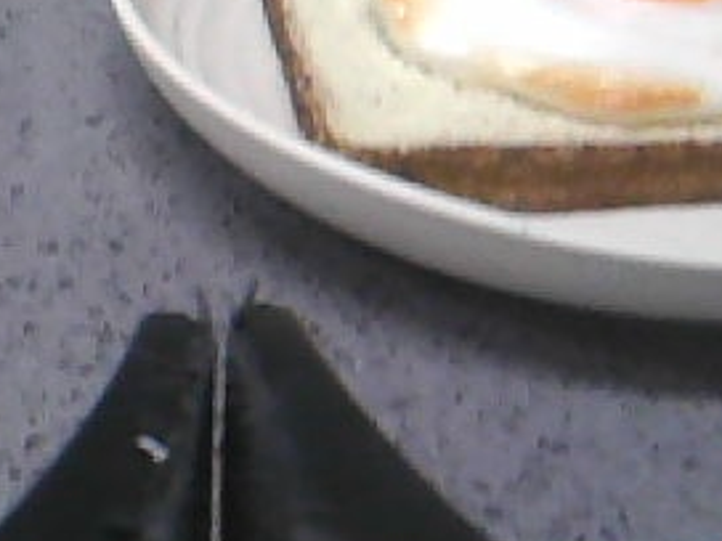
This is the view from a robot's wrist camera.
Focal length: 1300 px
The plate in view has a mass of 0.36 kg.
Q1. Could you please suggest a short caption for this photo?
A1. Gripper approaching a plate of food

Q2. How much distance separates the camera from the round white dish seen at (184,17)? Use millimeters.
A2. Approx. 280 mm

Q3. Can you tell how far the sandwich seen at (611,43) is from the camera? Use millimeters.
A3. Approx. 251 mm

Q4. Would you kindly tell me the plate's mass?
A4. The plate's mass is 0.36 kg.

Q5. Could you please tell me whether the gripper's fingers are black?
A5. Yes, they're black.

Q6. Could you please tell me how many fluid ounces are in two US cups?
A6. There are 16 US fluid ounces in two US cups.

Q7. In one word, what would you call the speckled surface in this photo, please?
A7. Countertop

